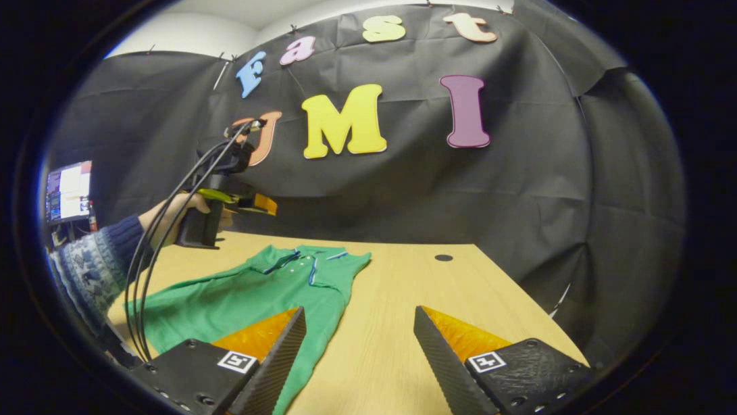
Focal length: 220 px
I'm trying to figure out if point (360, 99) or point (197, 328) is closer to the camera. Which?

Point (197, 328).

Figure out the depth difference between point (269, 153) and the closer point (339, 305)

521mm.

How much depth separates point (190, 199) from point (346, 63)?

514mm.

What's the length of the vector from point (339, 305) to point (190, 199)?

312mm.

